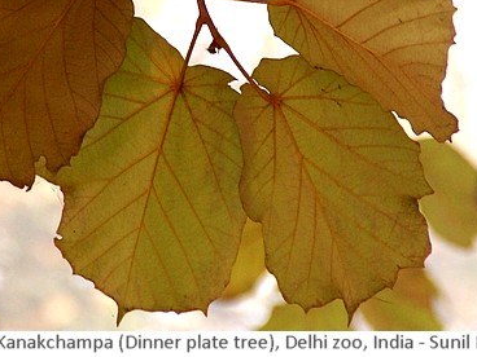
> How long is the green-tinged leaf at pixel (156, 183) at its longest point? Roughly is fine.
23 centimeters
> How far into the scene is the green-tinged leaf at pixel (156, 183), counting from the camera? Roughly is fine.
116 centimeters
